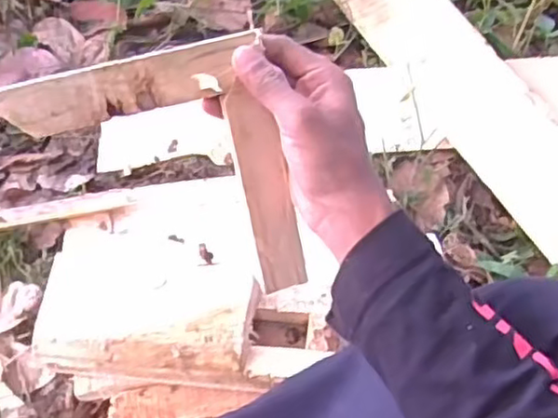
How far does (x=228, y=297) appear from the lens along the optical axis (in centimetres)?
58.0

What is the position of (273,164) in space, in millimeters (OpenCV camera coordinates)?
(-4, -29, 428)

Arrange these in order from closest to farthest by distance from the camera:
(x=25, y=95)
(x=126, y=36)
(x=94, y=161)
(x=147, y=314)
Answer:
(x=25, y=95)
(x=147, y=314)
(x=94, y=161)
(x=126, y=36)

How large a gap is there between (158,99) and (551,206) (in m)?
0.485

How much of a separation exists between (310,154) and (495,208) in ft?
1.366

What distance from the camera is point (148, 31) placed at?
84.3 centimetres

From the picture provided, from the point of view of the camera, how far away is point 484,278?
65.5 cm

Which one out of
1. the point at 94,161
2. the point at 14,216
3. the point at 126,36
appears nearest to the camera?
the point at 14,216

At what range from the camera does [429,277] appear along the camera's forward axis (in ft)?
1.226

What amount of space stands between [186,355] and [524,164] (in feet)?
1.371

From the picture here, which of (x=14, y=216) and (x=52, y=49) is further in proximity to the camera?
(x=52, y=49)

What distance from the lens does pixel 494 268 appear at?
65.5cm

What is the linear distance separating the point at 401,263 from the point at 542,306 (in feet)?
0.359

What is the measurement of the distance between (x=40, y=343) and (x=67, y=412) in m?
0.090

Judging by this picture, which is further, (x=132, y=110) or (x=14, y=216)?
(x=14, y=216)

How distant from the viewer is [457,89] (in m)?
0.768

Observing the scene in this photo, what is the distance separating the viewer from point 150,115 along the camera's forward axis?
2.519 feet

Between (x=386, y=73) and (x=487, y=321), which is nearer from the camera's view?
(x=487, y=321)

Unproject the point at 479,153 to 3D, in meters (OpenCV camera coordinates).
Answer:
(0.221, -0.062, 0.737)

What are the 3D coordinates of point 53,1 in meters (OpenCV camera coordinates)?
(-0.287, -0.264, 0.824)

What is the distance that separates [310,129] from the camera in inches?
14.95

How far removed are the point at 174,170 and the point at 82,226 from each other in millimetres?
119

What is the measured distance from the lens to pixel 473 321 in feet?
1.212
